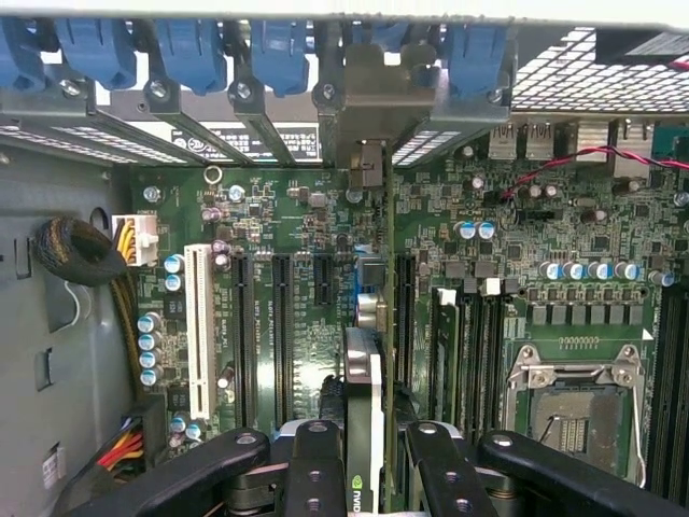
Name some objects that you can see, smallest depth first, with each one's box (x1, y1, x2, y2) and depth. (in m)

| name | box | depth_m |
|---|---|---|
| blue plastic clip | [55, 18, 137, 90] | 0.087 |
| blue plastic clip | [155, 19, 227, 96] | 0.087 |
| blue plastic clip | [445, 26, 507, 99] | 0.088 |
| blue plastic clip | [251, 20, 309, 97] | 0.089 |
| white PCI slot | [184, 244, 216, 420] | 0.201 |
| silver cylindrical capacitor | [164, 254, 184, 274] | 0.206 |
| silver cylindrical capacitor | [137, 311, 161, 333] | 0.210 |
| silver cylindrical capacitor | [138, 331, 161, 351] | 0.210 |
| silver cylindrical capacitor | [139, 349, 161, 368] | 0.211 |
| silver cylindrical capacitor | [140, 365, 164, 387] | 0.211 |
| silver cylindrical capacitor | [217, 363, 235, 389] | 0.212 |
| black PCI express slot | [230, 255, 257, 427] | 0.212 |
| black PCI express slot | [272, 254, 294, 429] | 0.213 |
| black PCI express slot | [313, 253, 335, 306] | 0.213 |
| black PCI express slot | [394, 254, 416, 387] | 0.213 |
| silver cylindrical capacitor | [562, 262, 583, 280] | 0.213 |
| silver cylindrical capacitor | [614, 262, 639, 281] | 0.214 |
| green computer motherboard | [132, 152, 689, 483] | 0.220 |
| silver cylindrical capacitor | [648, 270, 675, 288] | 0.220 |

